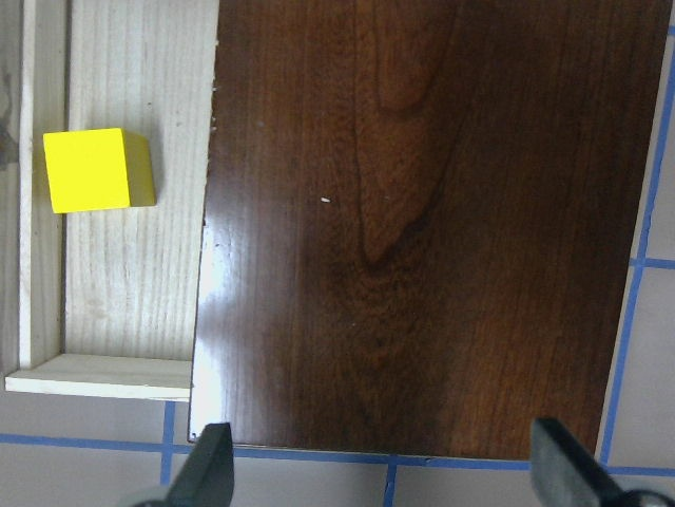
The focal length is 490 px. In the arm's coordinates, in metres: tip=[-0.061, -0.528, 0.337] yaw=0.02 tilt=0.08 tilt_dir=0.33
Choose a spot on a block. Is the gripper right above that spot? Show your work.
Block: at (98, 168)
Spot straight below the gripper: (347, 333)
Gap right in the image ≈ -0.149 m
Gap up in the image ≈ 0.102 m
Image right, in the arm's axes = (cos(yaw), sin(yaw)) = (cos(0.02), sin(0.02)) = (1.000, 0.020)
Image up, in the arm's axes = (-sin(yaw), cos(yaw)) = (-0.020, 1.000)
Move = gap right * image right + gap up * image up = -0.149 * (1.000, 0.020) + 0.102 * (-0.020, 1.000) = (-0.151, 0.099) m
New position = tip + move = (-0.061, -0.528) + (-0.151, 0.099) = (-0.212, -0.429) m
Length of the move = sqrt((-0.151)^2 + 0.099^2) = 0.181 m
Lined up (within 0.02 m)? 0.181 >= 0.02, so no
